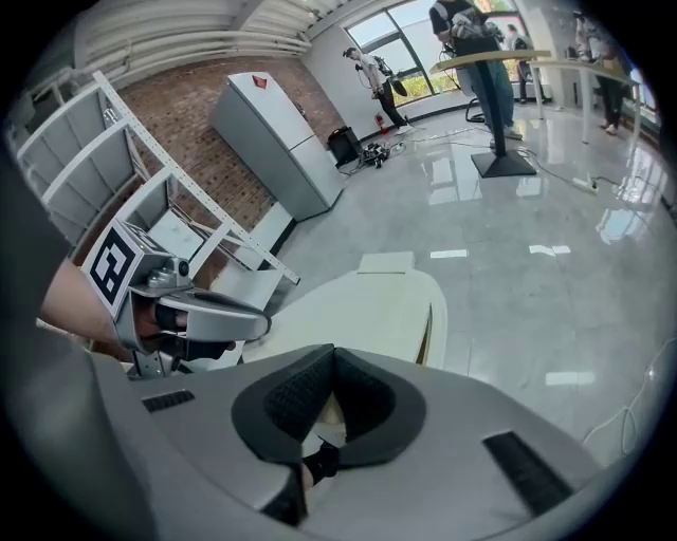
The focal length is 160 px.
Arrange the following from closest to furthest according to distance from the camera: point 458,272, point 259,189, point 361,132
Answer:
point 458,272, point 259,189, point 361,132

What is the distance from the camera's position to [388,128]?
281.4 centimetres

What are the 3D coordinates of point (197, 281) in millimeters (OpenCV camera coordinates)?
(-1143, 111, 1091)

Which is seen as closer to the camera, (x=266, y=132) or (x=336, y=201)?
(x=266, y=132)

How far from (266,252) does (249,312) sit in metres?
0.880

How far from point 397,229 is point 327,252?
50.3 centimetres

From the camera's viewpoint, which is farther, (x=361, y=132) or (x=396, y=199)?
(x=361, y=132)

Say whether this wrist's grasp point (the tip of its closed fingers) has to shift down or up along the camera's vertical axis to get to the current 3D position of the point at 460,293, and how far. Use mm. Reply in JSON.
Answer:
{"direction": "down", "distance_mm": 38}

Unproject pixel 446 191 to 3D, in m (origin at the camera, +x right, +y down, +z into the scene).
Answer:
(0.713, -0.487, 0.838)

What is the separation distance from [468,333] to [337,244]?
912 millimetres

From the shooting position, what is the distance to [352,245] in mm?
1025

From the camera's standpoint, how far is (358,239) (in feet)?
3.402

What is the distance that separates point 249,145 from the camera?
1144 millimetres

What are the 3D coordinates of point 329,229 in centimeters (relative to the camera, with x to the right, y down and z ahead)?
(-4.4, -32.7, 133.1)

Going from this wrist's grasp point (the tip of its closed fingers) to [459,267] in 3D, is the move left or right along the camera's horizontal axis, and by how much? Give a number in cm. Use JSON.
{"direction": "right", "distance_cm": 51.0}

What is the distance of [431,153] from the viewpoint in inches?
48.98

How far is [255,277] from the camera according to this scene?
1.135 m

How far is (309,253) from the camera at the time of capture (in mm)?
1281

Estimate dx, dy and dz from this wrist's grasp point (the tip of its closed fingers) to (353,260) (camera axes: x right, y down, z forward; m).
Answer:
(0.119, -0.099, 0.825)

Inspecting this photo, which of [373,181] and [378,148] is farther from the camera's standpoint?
[378,148]

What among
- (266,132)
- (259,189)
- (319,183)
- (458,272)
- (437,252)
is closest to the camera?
(458,272)

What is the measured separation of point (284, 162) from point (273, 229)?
2.350ft

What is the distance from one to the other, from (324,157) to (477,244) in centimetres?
154.6

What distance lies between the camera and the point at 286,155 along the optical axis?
1165mm

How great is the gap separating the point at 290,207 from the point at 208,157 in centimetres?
98.8

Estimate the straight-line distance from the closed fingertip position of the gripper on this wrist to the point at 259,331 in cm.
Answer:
8.2

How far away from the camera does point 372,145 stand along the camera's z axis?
183.5 cm
